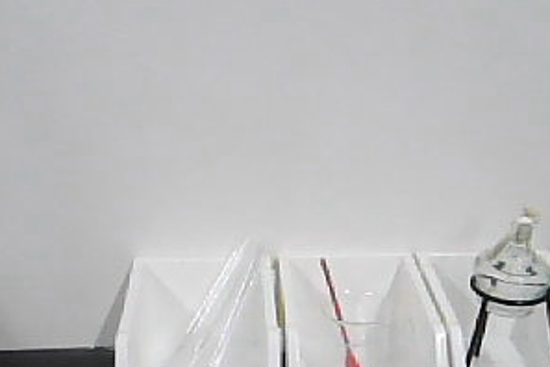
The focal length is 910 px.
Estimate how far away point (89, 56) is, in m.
0.930
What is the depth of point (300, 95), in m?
0.963
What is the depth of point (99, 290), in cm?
103.9
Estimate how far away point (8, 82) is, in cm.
94.2
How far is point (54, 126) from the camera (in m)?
0.961
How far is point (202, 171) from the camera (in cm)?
99.2
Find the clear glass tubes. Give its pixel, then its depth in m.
(206, 314), 1.027 m
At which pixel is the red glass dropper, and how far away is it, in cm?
(352, 362), 98.8 cm
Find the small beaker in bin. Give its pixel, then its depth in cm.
(356, 343), 101.2 cm
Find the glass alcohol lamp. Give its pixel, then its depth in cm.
(513, 262), 91.6 cm
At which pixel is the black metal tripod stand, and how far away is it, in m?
(476, 338), 1.056 m
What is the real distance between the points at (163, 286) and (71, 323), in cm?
12.0
